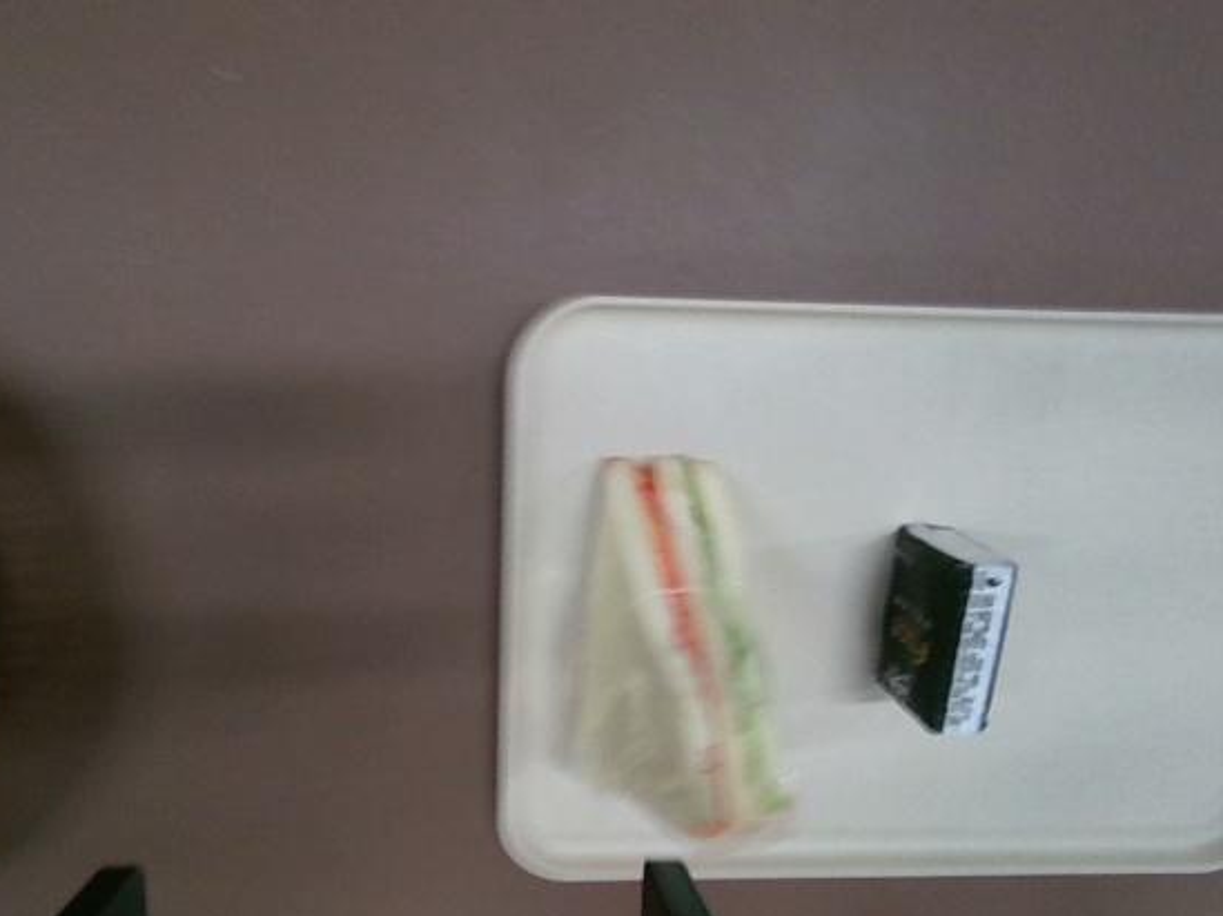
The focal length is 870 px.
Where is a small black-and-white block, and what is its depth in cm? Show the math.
Pixel: (945, 629)
Opposite edges: (929, 730), (958, 534)
Size in the image = √((958 − 929)² + (730 − 534)²) = 198 px
Actual size ≈ 8.2 cm
Distance = focal length × actual size ÷ size in the image = 870 × 8.2 ÷ 198 = 36.0 cm
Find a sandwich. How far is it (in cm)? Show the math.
Pixel: (678, 647)
Opposite edges: (625, 460), (691, 837)
Size in the image = √((691 − 625)² + (837 − 460)²) = 383 px
Actual size ≈ 15.1 cm
Distance = focal length × actual size ÷ size in the image = 870 × 15.1 ÷ 383 = 34.3 cm
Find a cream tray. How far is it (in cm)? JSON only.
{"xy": [1045, 402], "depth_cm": 36.4}
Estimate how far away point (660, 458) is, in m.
0.36
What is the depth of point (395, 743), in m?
0.40
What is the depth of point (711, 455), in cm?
36.5
